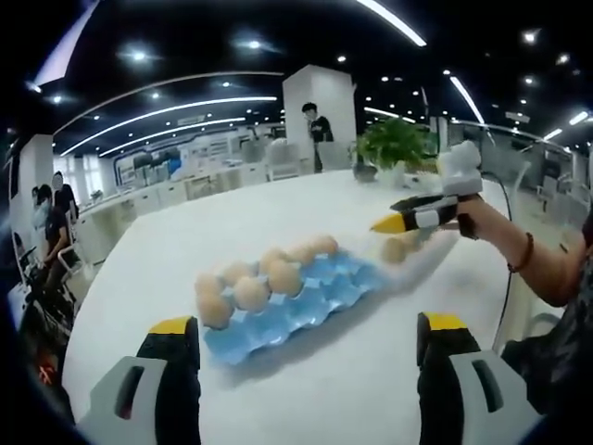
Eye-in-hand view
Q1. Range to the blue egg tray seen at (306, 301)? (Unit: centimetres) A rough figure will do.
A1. 22 centimetres.

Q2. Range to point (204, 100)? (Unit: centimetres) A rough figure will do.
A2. 364 centimetres.

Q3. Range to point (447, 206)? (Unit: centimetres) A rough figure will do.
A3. 22 centimetres.

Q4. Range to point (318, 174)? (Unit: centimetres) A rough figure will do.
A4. 126 centimetres.

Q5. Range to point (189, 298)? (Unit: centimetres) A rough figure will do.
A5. 26 centimetres.

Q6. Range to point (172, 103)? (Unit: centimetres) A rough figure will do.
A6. 319 centimetres.

